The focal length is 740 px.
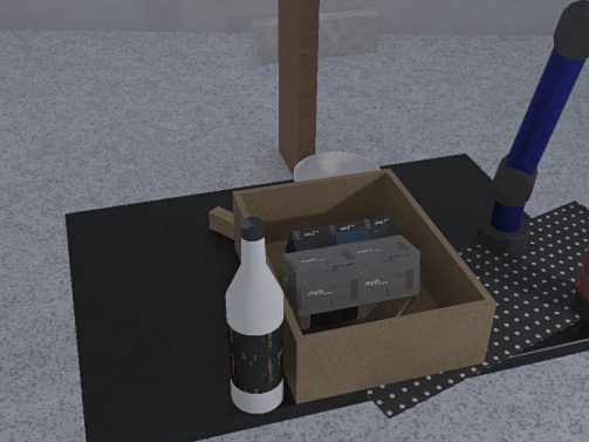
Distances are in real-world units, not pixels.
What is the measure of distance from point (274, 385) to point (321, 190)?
1.430 feet

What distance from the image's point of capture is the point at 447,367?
1114 millimetres

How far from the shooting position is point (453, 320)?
105.9 centimetres

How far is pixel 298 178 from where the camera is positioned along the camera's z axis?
1499 mm

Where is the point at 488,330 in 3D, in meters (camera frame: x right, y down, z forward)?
(0.287, 0.161, 1.093)

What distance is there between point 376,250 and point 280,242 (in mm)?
304

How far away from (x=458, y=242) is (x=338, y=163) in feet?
1.018

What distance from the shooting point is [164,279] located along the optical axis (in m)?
1.297

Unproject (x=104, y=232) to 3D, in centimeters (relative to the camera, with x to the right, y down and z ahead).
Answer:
(-36.2, 2.3, 141.4)

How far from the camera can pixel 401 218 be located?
4.386 ft

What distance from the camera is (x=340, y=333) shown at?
3.312ft

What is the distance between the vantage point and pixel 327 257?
1.106 meters

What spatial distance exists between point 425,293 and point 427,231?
11.1cm

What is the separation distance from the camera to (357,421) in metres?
2.092
